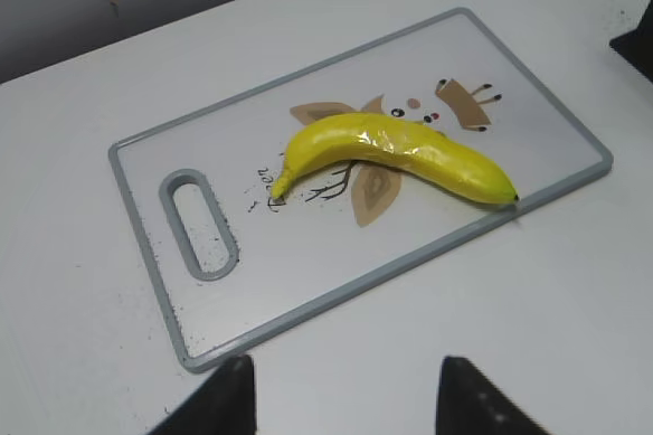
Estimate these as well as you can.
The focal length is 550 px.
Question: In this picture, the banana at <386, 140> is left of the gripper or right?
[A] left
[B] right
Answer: [B] right

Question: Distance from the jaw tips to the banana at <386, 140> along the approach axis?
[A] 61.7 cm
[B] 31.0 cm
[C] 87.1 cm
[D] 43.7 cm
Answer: [B] 31.0 cm

